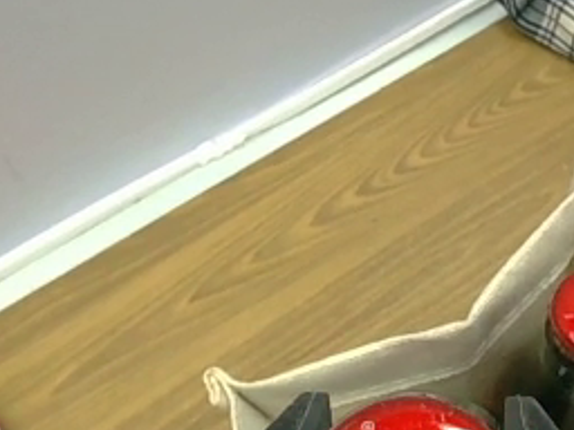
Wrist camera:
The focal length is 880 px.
Calculate the distance from the surface at (205, 180) to the surface at (364, 36). Reply in plain English.
Approximately 15.0 centimetres.

What distance separates the surface at (510, 242) from the camera? Reply in plain English.
It's about 54.9 centimetres away.

depth of the surface at (205, 180)
Reply in plain English.
The camera is 62.1 centimetres from the surface at (205, 180).

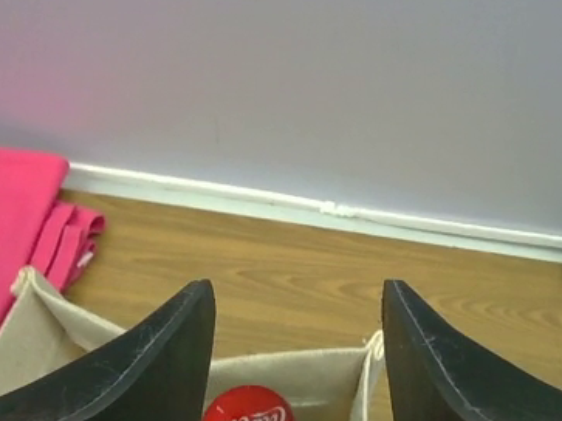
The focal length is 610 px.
Calculate the distance from the surface at (468, 209) to the surface at (476, 181). Reply in plain English.
Approximately 3.6 centimetres.

What distance separates the surface at (468, 209) from the camera? Reply in plain English.
It's about 56.2 centimetres away.

depth of the surface at (476, 181)
Reply in plain English.
The camera is 53.6 centimetres from the surface at (476, 181).

